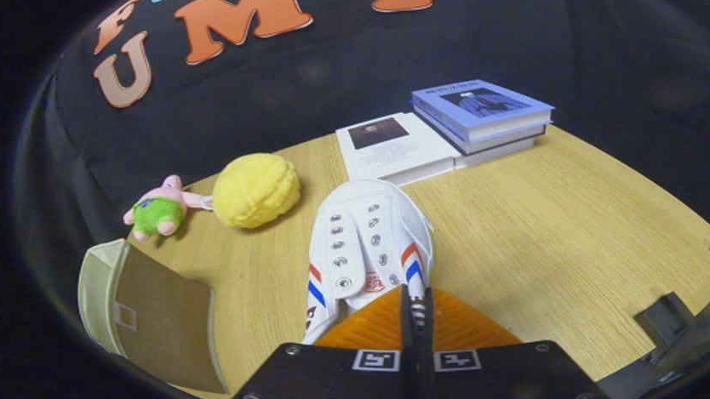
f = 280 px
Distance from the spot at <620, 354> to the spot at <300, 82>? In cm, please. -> 88.6 centimetres.
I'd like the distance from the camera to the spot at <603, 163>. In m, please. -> 0.287 metres.
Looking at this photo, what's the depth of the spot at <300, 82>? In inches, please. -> 27.9 inches.
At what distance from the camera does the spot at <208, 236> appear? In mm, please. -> 487 millimetres.
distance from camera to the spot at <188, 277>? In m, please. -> 0.410 metres.
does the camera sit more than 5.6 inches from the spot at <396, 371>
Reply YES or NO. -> NO.
